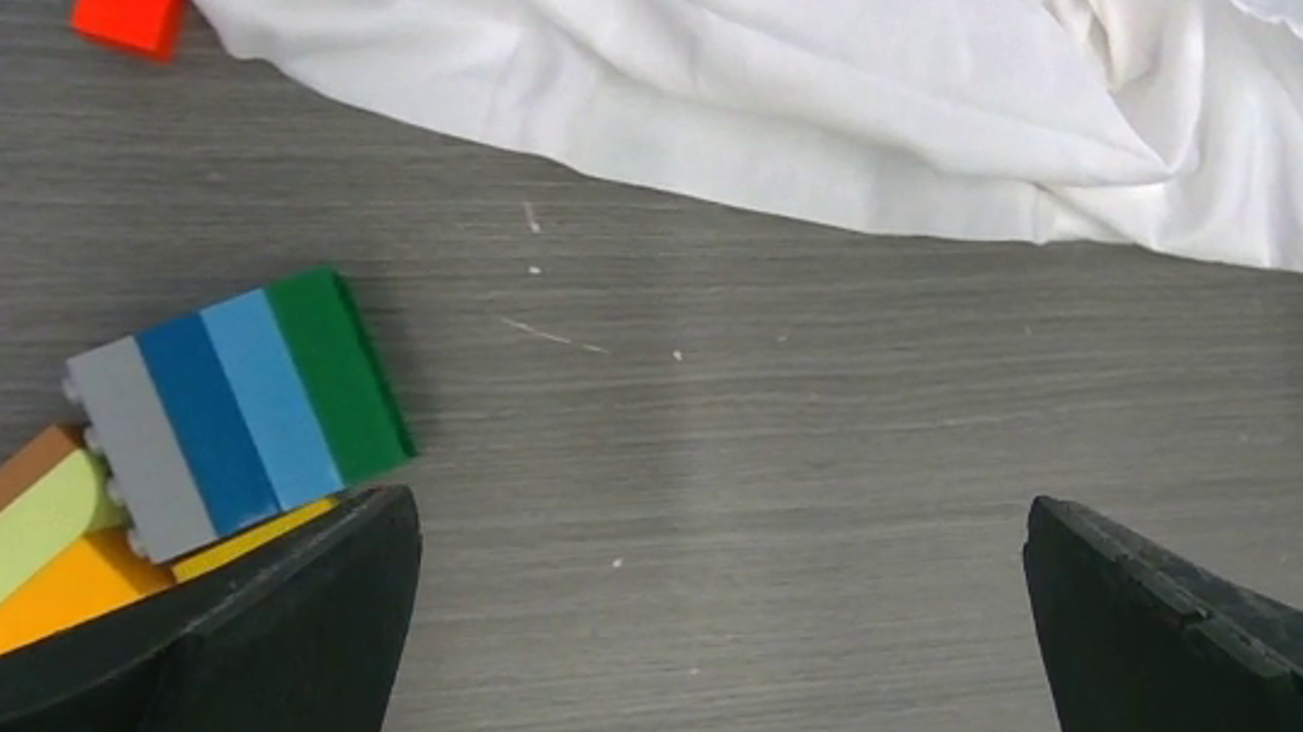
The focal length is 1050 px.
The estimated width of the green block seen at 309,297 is 2.2 cm.
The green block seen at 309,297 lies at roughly 31.1 cm from the camera.
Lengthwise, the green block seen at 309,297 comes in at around 6.3 cm.
